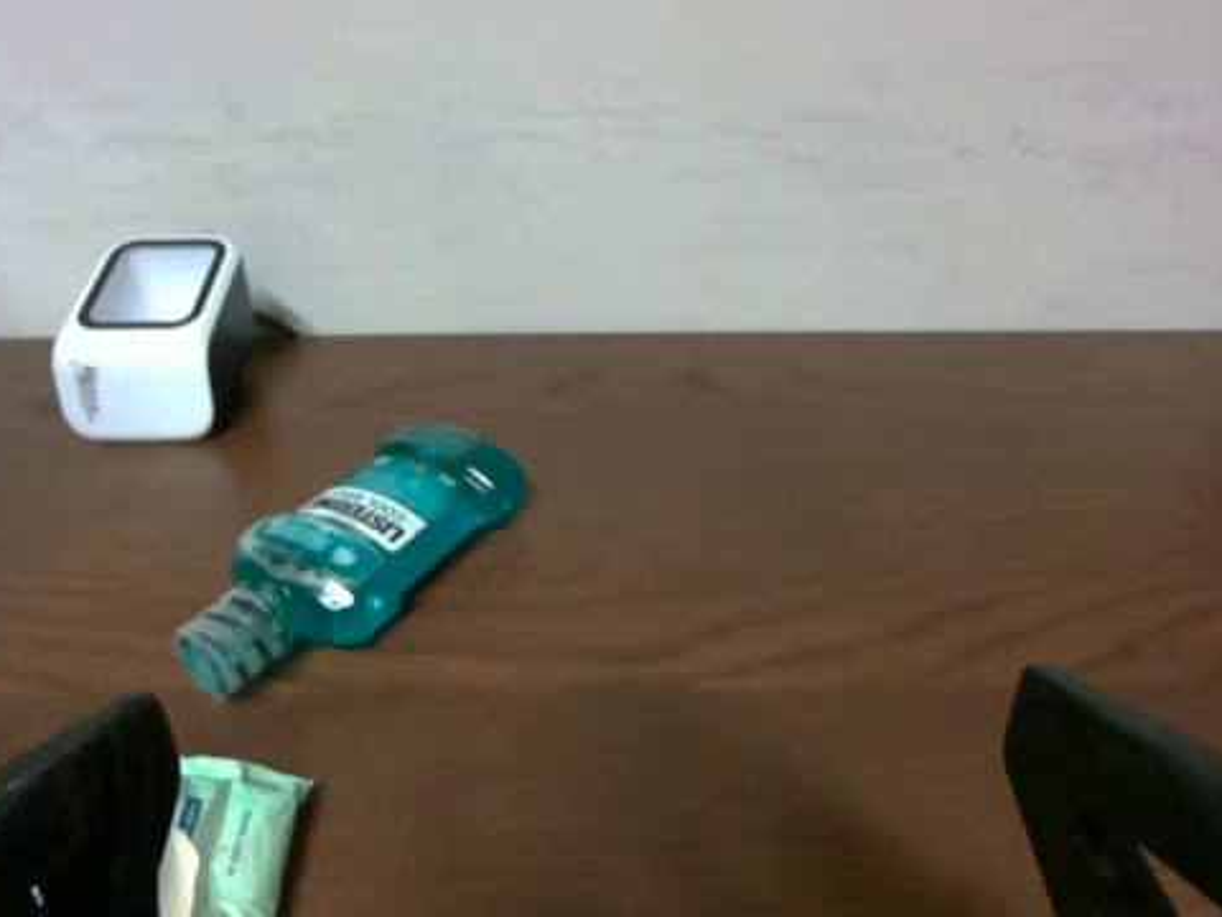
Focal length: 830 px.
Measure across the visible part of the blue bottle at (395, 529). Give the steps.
Real size ~ 17.7 cm
Endpoints: (183, 665), (511, 456)
Size in pixels = sqrt((511 - 183)**2 + (665 - 456)**2) = 389 px
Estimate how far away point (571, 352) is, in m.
0.59
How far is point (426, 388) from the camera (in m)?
0.54
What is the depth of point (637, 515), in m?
0.42
